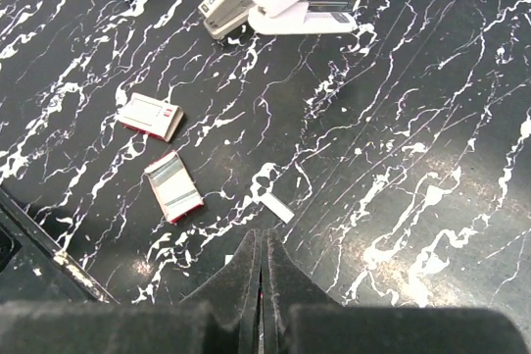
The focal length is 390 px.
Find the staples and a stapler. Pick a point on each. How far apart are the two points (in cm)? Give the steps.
Staples: pixel (277, 209), depth ≈ 37.3 cm
Stapler: pixel (229, 4), depth ≈ 43.6 cm
Difference in the image plane ≈ 23.6 cm
Depth difference = 43.6 - 37.3 = 6.3 cm
Distance = sqrt(difference in the image plane^2 + depth difference^2) = sqrt(23.6^2 + 6.3^2) = 24.4 cm
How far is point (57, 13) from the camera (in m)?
0.544
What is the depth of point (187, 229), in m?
0.388
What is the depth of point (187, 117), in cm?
43.4
